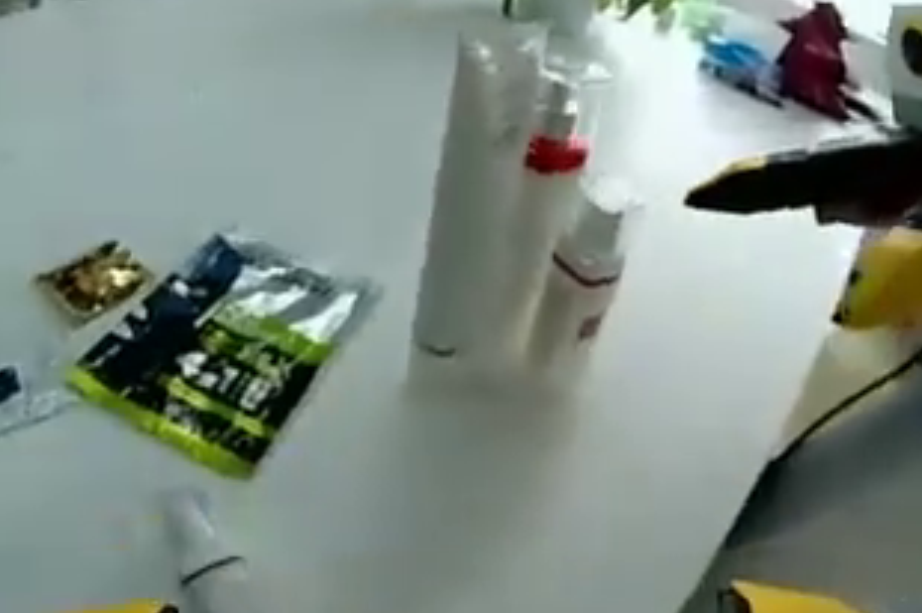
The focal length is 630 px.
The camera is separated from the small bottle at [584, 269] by 0.282 m.
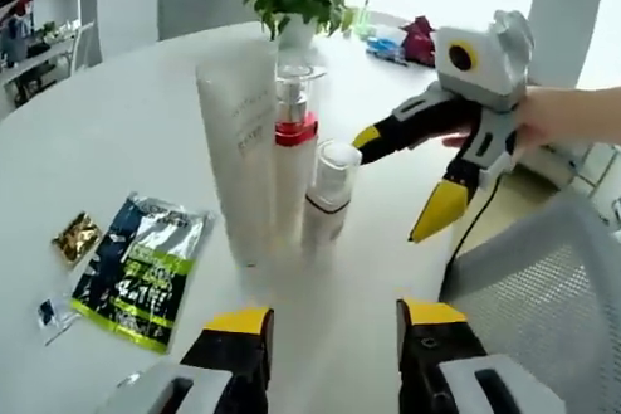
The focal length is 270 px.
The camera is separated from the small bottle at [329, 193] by 0.181 m.
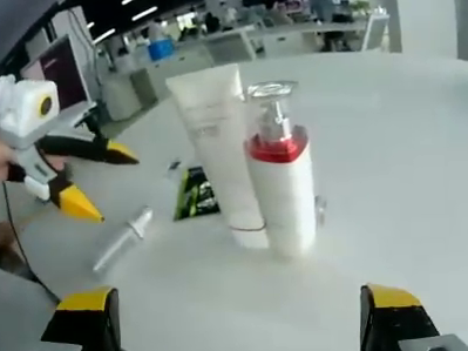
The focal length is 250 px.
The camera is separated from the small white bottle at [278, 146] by 0.172 m.
